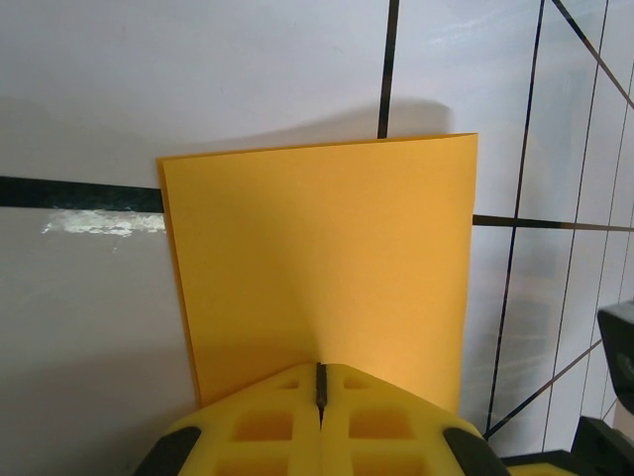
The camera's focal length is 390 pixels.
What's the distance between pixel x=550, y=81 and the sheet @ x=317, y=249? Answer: 6.4 inches.
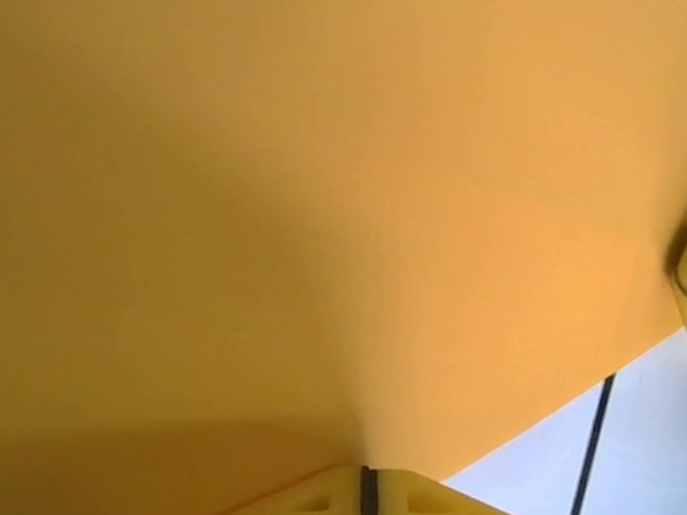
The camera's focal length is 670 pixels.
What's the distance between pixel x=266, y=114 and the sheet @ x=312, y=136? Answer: 0.3 inches.
